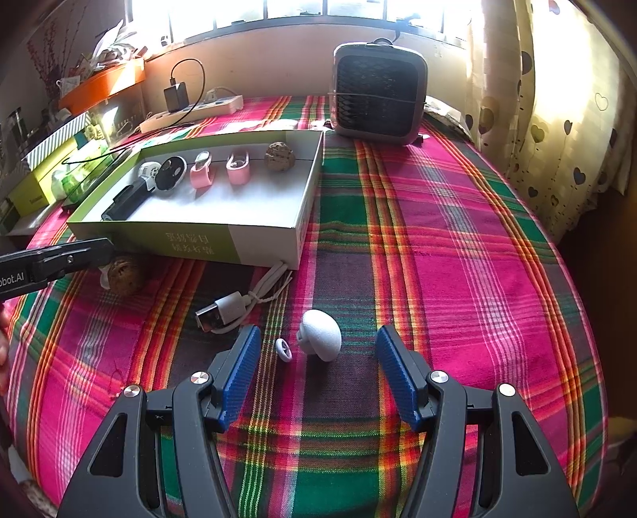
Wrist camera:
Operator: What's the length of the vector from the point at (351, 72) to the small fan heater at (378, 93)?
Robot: That's roughly 1.6 in.
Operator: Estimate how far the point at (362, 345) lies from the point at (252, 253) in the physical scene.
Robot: About 3.3 in apart.
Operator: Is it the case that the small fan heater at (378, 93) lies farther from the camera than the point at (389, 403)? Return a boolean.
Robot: True
